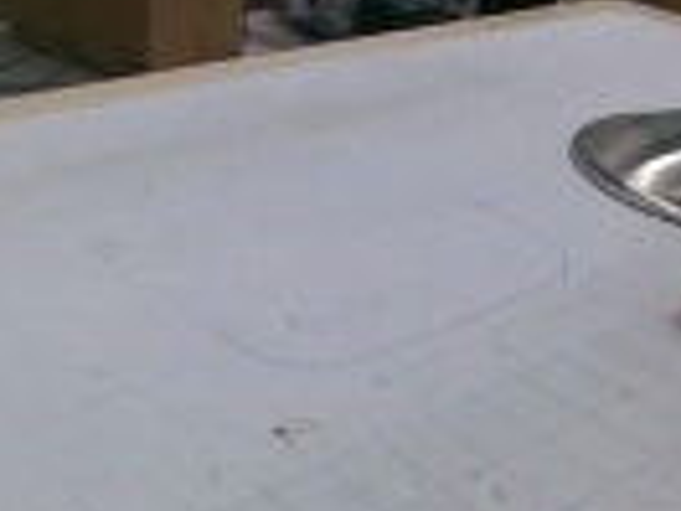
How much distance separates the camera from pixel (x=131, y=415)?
It's 29.7 cm away.
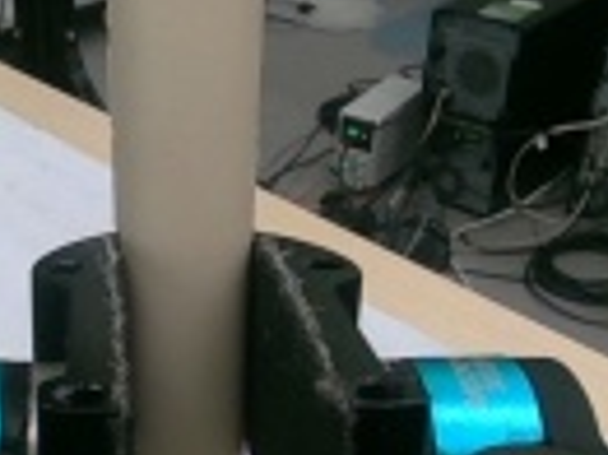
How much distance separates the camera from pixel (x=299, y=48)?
It's 252.9 cm away.
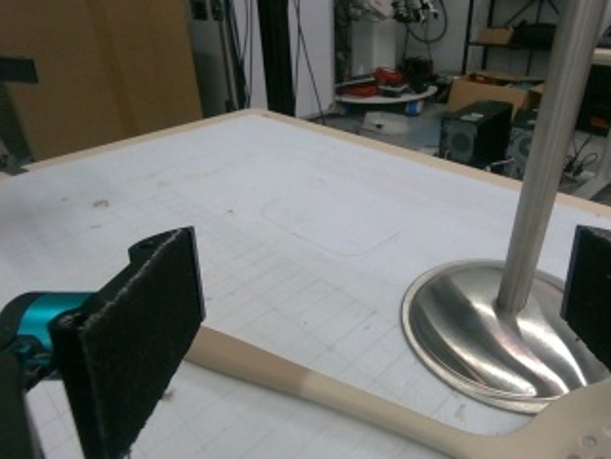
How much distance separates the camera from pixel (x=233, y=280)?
It's 34.8 cm away.
